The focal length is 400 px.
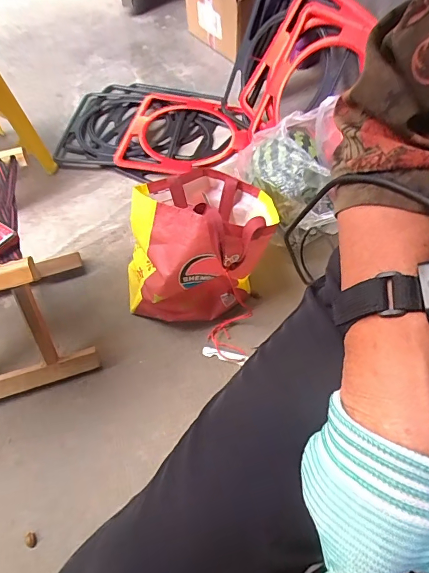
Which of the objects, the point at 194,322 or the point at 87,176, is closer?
the point at 194,322

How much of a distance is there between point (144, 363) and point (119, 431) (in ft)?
0.419

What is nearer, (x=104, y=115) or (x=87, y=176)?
(x=87, y=176)

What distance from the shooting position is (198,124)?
110.9cm

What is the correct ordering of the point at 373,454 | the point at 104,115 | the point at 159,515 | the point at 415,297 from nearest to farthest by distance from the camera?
the point at 373,454, the point at 415,297, the point at 159,515, the point at 104,115

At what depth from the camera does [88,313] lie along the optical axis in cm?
80.8

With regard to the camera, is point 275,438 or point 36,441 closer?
point 275,438

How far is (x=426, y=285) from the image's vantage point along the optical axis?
22.4cm

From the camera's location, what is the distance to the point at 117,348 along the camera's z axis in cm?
76.6

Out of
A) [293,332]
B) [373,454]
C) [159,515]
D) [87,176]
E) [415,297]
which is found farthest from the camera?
[87,176]

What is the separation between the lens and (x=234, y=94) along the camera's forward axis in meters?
1.108

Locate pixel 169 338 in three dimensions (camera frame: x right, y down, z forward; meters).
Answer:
(-0.087, 0.102, 0.774)

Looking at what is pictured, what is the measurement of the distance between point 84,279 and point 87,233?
136 mm

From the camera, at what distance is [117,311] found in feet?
2.679

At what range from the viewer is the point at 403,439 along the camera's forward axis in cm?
20.6

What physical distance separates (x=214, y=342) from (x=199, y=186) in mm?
311

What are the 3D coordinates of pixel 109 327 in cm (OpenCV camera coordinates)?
(-21.1, 8.3, 79.3)

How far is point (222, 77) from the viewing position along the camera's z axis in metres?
1.189

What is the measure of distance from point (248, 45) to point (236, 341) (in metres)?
0.750

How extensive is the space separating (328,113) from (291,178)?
0.412ft

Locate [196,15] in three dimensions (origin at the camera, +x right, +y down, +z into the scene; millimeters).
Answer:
(-54, -795, 1166)

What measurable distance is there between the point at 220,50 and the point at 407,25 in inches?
45.05

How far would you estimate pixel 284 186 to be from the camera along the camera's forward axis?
0.748 metres
